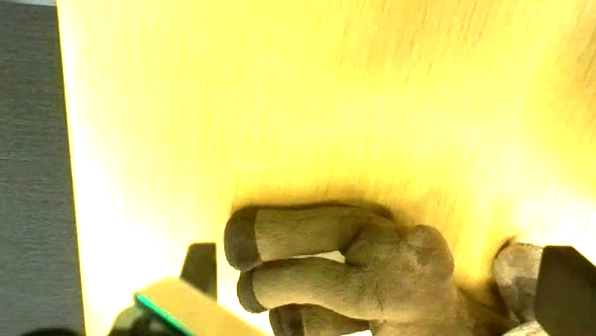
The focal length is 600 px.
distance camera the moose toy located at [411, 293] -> approx. 30.8 cm
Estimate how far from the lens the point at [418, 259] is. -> approx. 31.0 cm
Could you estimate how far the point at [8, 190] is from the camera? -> approx. 125.3 cm
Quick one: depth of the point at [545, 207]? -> approx. 35.9 cm
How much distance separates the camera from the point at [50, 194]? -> approx. 126.6 cm
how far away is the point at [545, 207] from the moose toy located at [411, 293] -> approx. 10.9 cm
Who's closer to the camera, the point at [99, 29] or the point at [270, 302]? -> the point at [99, 29]
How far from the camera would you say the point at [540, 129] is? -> approx. 33.2 cm
